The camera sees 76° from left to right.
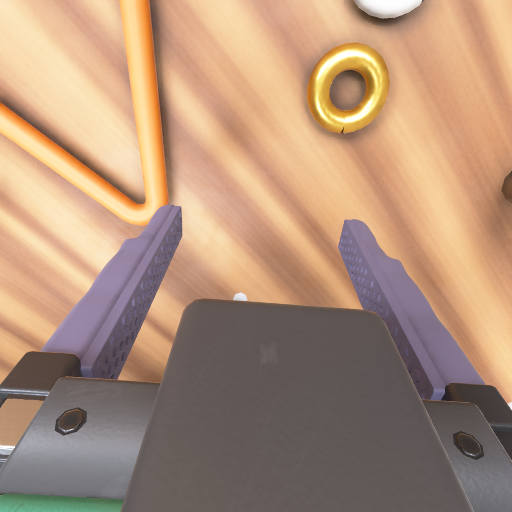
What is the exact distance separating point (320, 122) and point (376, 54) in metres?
0.04

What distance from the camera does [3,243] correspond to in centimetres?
23.4

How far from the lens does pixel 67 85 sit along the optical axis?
182 mm

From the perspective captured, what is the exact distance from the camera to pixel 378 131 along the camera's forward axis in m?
0.19

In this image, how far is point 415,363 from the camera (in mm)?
88

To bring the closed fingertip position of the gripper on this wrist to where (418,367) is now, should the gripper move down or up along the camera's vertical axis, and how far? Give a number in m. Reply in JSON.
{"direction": "down", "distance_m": 0.044}

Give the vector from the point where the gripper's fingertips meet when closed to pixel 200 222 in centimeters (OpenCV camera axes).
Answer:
(-4.1, -0.8, 5.6)

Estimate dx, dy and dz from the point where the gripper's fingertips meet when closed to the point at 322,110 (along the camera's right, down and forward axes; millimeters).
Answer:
(33, -64, 8)

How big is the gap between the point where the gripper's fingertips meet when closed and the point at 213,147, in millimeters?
66

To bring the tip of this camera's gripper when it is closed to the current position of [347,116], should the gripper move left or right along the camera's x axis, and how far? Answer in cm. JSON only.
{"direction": "right", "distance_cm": 4.7}

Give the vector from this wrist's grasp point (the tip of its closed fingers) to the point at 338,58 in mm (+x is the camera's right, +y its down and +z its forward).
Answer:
(38, -84, -4)

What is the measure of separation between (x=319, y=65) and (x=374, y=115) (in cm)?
4.0

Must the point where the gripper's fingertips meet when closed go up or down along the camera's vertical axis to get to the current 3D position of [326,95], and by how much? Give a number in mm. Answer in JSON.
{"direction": "up", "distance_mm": 70}

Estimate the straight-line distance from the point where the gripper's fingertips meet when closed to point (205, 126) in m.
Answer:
0.07

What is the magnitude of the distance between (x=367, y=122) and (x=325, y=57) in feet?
0.13

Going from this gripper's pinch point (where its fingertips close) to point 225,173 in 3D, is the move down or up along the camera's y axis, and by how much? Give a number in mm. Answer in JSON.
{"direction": "up", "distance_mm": 37}

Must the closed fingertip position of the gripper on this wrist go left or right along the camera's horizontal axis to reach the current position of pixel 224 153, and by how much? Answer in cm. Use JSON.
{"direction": "left", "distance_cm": 2.2}

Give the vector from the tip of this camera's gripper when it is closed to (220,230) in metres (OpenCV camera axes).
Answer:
(-0.028, -0.003, 0.059)

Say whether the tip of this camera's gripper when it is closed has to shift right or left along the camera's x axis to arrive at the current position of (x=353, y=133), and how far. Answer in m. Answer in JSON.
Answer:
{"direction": "right", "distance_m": 0.054}

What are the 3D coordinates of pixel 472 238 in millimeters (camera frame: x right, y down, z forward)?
(150, -12, 227)
